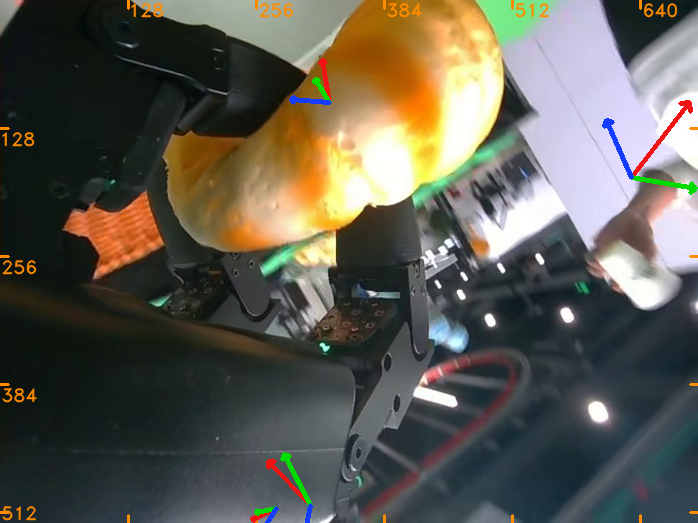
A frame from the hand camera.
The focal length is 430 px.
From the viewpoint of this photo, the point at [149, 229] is fifteen inches away.
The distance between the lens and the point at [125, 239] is fifteen inches.
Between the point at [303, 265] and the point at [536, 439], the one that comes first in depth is the point at [303, 265].
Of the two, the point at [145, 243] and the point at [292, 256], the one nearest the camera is the point at [145, 243].
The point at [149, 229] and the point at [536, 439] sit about one hundred forty-three inches from each other.
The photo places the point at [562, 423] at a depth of one hundred thirty inches.
